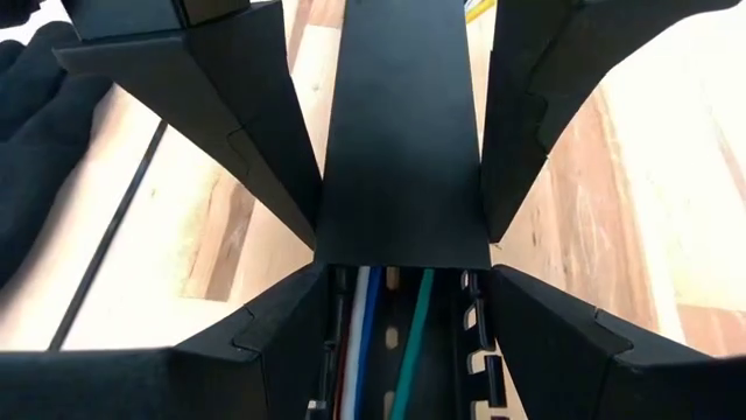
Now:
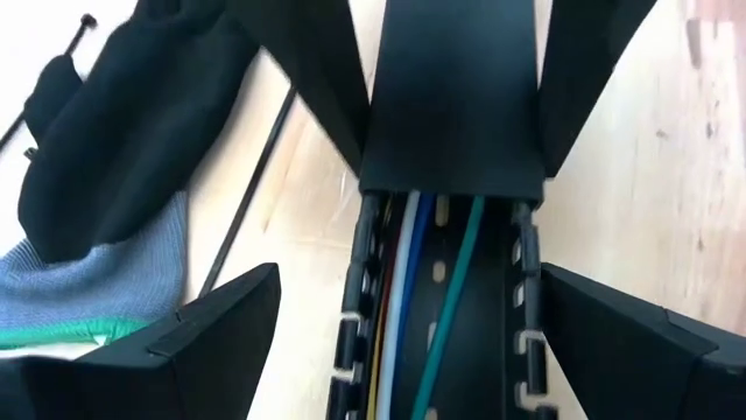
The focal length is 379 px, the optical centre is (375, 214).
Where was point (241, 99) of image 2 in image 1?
[58, 214]
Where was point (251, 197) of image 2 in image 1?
[59, 343]
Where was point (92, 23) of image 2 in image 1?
out of view
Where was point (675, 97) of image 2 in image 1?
hidden
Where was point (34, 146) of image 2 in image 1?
out of view
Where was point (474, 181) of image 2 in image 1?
moved
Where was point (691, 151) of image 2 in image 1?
[522, 259]
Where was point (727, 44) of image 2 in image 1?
hidden
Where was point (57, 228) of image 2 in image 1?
out of view
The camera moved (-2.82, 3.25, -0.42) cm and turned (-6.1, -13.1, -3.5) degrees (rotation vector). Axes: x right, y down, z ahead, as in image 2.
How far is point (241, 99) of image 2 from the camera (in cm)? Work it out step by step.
Match in image 1: (58, 214)
Lens distortion: small
Without the rotation = (58, 214) rotated by (6.1, 13.1, 3.5) degrees = (183, 162)
Disparity in y = 162 - 99 = 63 px
Pixels from centre = 162 - 214 = -52 px
Depth = (focal length * move down - pixels from centre * move ahead) / disparity = (379 * 3.25 - (-52) * (-0.42)) / 63 = (1231.75 - 21.84) / 63 = 1209.91 / 63 = 19.2 cm
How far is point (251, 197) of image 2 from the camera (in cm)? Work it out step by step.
Match in image 1: (59, 343)
Lens distortion: small
Without the rotation = (59, 343) rotated by (6.1, 13.1, 3.5) degrees = (185, 271)
Disparity in y = 271 - 197 = 74 px
Pixels from centre = 271 - 214 = 57 px
Depth = (focal length * move down - pixels from centre * move ahead) / disparity = (379 * 3.25 - 57 * (-0.42)) / 74 = (1231.75 - (-23.94)) / 74 = 1255.69 / 74 = 17.0 cm
